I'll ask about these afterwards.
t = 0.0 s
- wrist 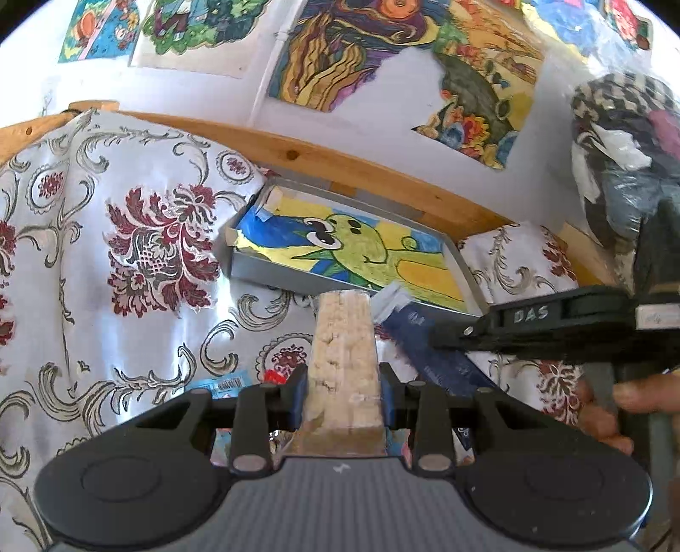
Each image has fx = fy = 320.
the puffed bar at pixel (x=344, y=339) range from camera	145 mm.
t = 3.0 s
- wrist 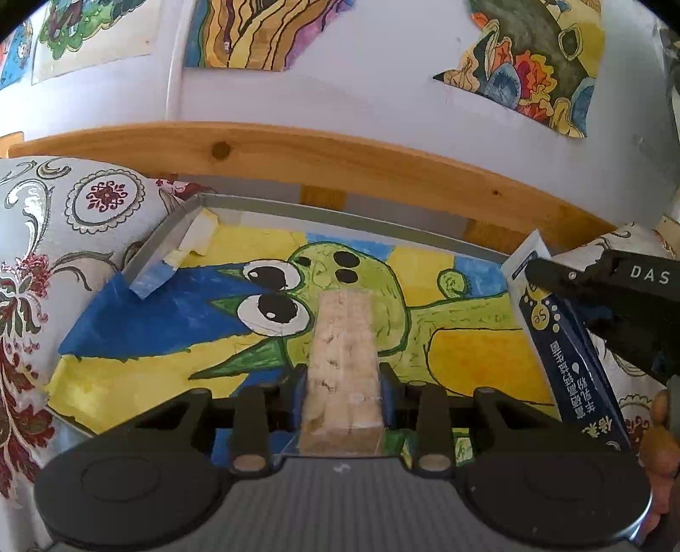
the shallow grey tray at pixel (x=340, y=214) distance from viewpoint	308 mm.
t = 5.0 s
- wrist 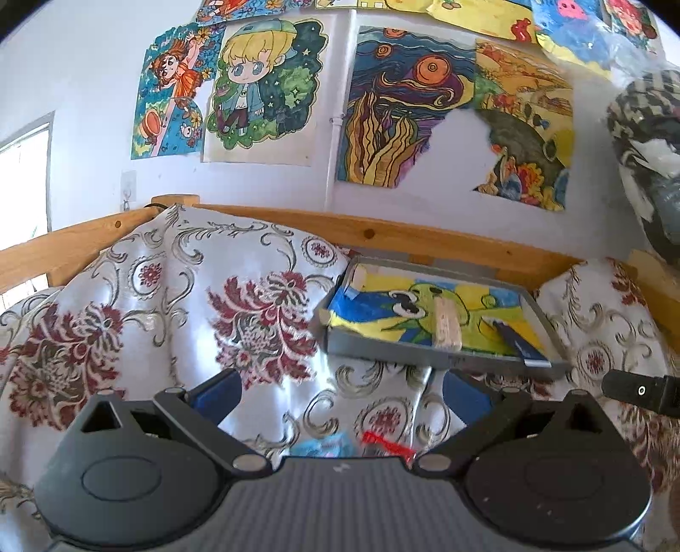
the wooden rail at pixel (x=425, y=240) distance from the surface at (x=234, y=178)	440 mm.
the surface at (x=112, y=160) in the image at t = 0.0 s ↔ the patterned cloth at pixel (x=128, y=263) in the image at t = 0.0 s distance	148 mm.
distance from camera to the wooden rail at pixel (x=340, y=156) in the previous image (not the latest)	284 mm.
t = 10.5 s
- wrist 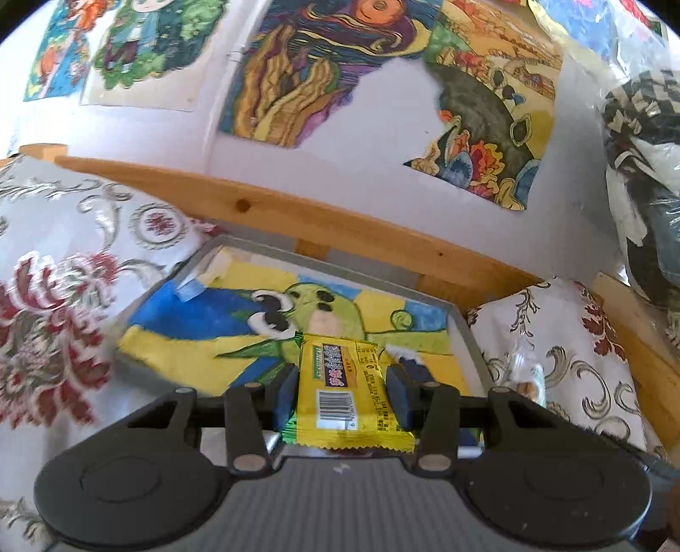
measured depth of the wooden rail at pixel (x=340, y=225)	423 mm.
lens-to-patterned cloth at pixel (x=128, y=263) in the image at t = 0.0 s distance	275 mm.
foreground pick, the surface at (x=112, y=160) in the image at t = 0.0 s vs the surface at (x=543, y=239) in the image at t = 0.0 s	The surface at (x=112, y=160) in the image at t = 0.0 s.
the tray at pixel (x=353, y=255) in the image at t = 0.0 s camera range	479 mm.
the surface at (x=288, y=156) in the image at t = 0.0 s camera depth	513 mm.
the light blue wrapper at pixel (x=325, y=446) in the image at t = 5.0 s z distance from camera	310 mm.
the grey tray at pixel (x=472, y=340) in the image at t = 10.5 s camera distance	384 mm.
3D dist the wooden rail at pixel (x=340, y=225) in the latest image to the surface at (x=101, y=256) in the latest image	302 mm.
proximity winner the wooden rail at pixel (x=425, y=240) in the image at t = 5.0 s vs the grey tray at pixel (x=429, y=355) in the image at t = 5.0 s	The grey tray.
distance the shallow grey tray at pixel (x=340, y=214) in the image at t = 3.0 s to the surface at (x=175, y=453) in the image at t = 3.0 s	279 mm.
